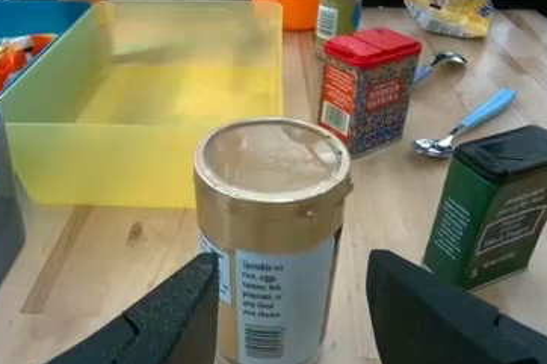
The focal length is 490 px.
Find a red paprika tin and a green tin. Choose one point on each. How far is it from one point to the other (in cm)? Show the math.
Red paprika tin: pixel (370, 55), depth: about 33.9 cm
Green tin: pixel (508, 166), depth: about 22.7 cm
Offset in the image plane: about 9.0 cm
Depth offset = 33.9 - 22.7 = 11.2 cm
Straight-line distance = sqrt(offset in the image plane^2 + depth offset^2) = sqrt(9.0^2 + 11.2^2) = 14.4 cm
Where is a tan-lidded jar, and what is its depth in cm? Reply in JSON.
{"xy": [272, 183], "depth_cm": 17.3}
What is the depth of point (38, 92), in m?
0.36
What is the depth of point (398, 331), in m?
0.09
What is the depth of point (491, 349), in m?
0.06
